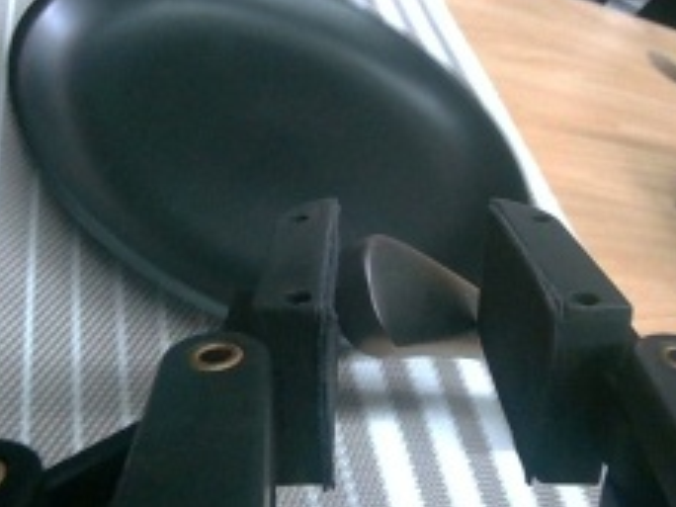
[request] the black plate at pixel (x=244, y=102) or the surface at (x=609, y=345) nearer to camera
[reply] the surface at (x=609, y=345)
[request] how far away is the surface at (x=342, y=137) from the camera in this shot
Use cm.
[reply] 28.9 centimeters
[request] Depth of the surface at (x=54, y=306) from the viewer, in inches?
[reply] 7.7 inches
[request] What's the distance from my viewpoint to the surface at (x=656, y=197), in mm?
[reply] 396 millimeters
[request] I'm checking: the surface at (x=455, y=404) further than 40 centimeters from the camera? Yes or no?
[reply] no
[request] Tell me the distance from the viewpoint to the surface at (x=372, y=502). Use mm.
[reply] 197 millimeters
